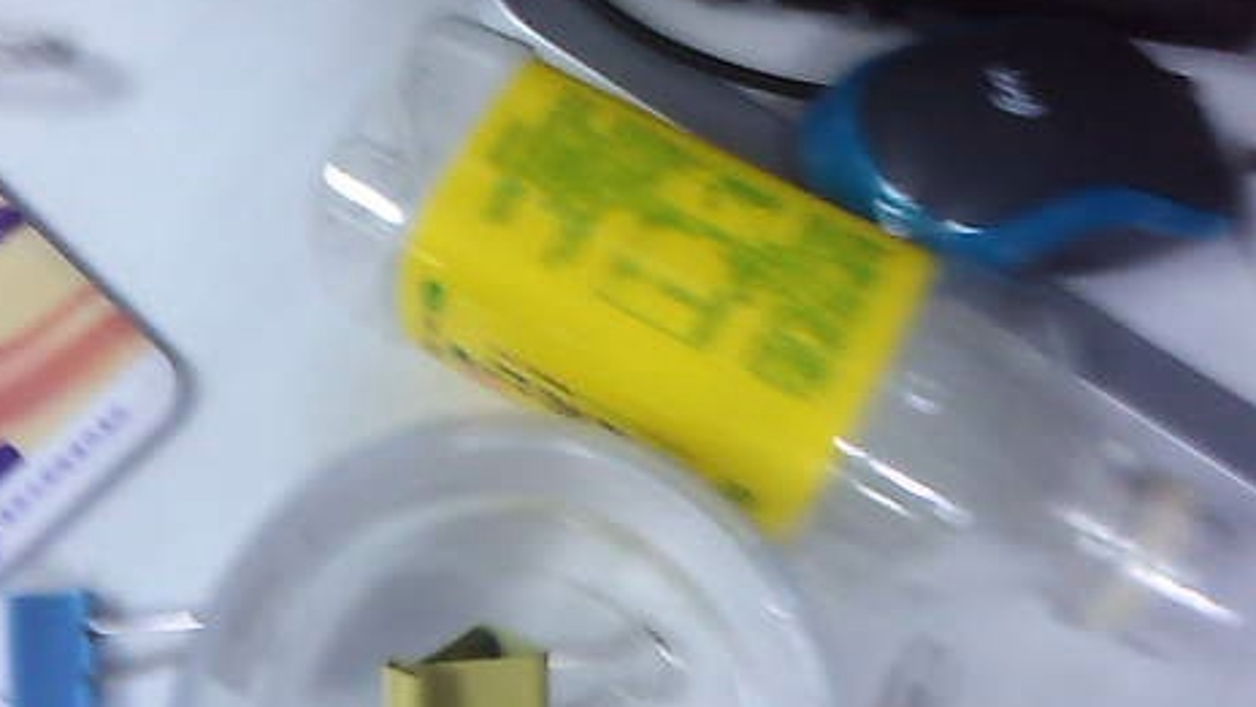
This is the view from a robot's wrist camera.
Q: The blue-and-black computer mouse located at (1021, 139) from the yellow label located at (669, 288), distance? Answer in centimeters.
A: 8.4cm
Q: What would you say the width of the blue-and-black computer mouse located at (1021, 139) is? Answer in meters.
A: 0.052m
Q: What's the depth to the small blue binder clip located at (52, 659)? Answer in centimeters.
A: 23.5cm
